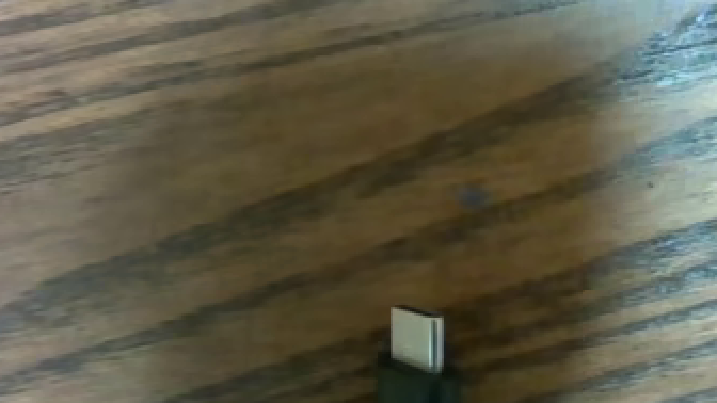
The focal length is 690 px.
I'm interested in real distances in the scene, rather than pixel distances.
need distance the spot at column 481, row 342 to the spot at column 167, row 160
4.7 centimeters
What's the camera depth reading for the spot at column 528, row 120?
8.4 centimeters
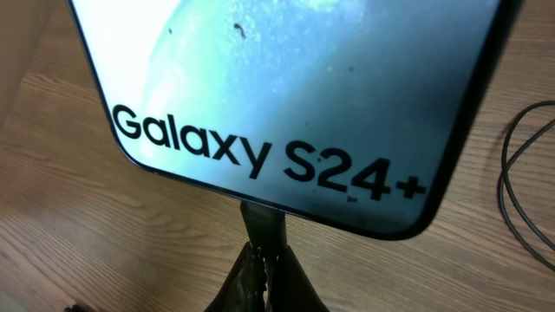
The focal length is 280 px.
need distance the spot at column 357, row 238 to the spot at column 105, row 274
42.7 centimeters
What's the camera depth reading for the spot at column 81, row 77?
59.4 centimeters
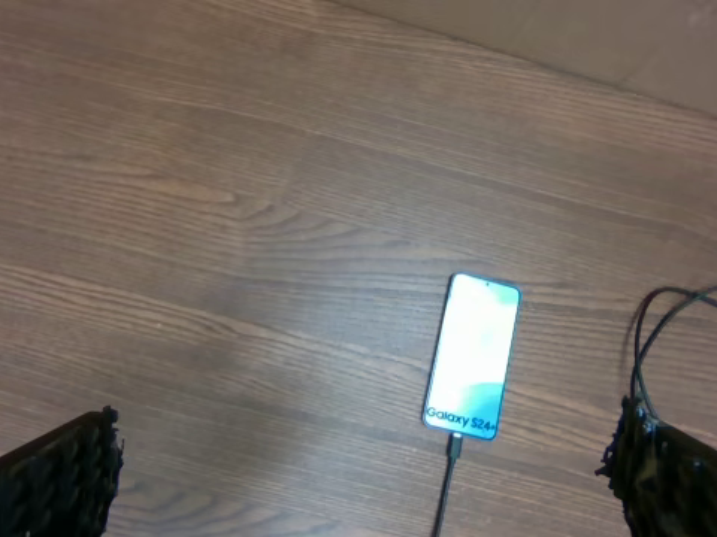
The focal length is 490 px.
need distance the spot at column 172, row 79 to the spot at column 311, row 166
17.5 centimeters
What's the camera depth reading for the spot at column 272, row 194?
50.2 centimeters
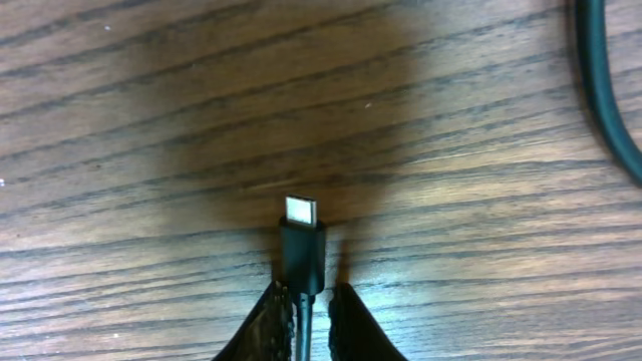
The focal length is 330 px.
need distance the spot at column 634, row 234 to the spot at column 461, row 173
5.5 centimeters
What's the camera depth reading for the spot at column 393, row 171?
8.2 centimeters
